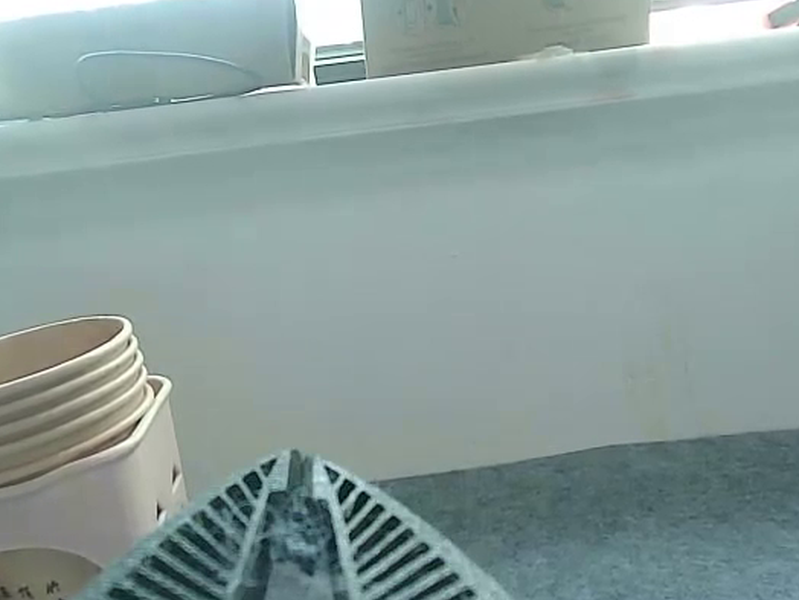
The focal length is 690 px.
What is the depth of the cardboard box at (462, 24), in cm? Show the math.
True size ≈ 18.2 cm
Opposite edges: (363, 24), (647, 24)
Size in the image = 647 − 363 = 284 px
Depth = focal length × true size ÷ size in the image = 690 × 18.2 ÷ 284 = 44.2 cm
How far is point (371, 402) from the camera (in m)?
0.483
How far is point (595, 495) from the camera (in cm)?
44.0
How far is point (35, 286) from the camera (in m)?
0.455
